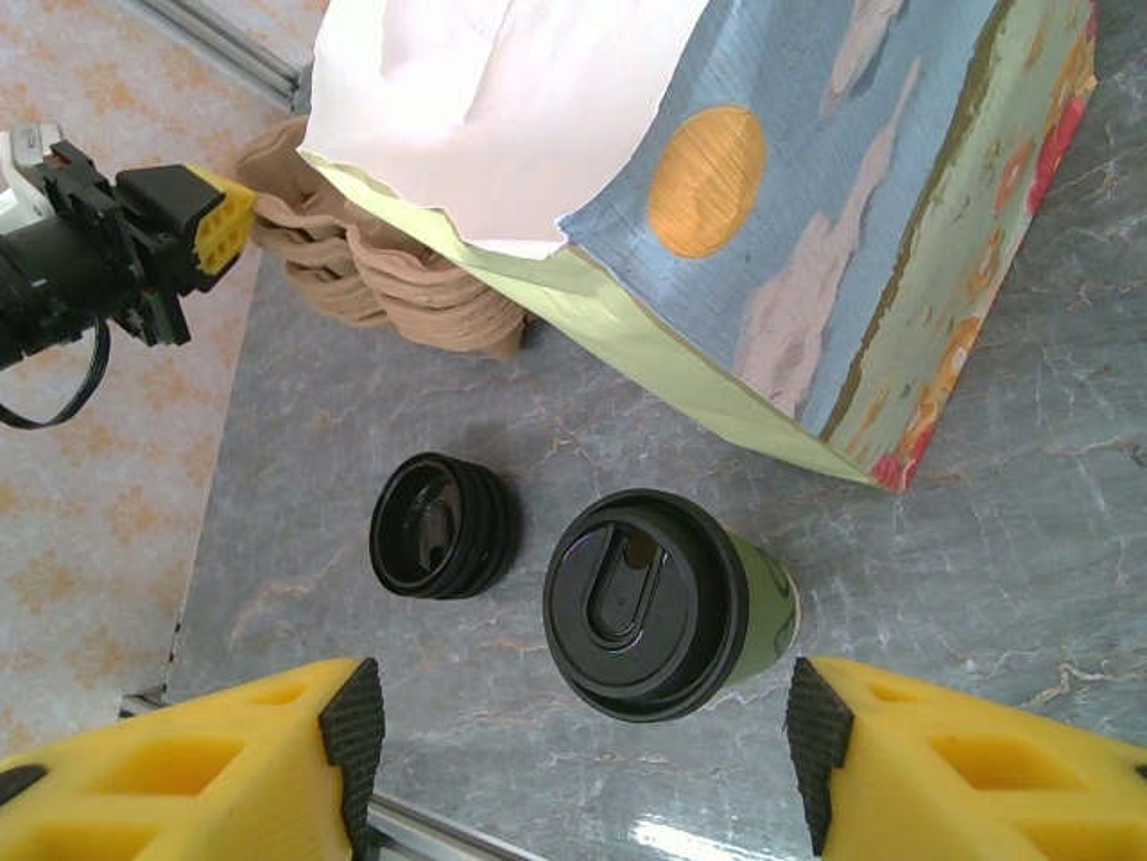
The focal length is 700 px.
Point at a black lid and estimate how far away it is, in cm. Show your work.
Location: (647, 600)
Endpoints: (645, 492), (645, 720)
Apparent size = 720 - 492 = 228 px
Real size ≈ 8.6 cm
Distance from the camera = focal length × real size / apparent size = 700 × 8.6 / 228 = 26.4 cm
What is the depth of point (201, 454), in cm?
78.5
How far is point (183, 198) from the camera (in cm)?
38.8
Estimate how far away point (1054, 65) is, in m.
0.27
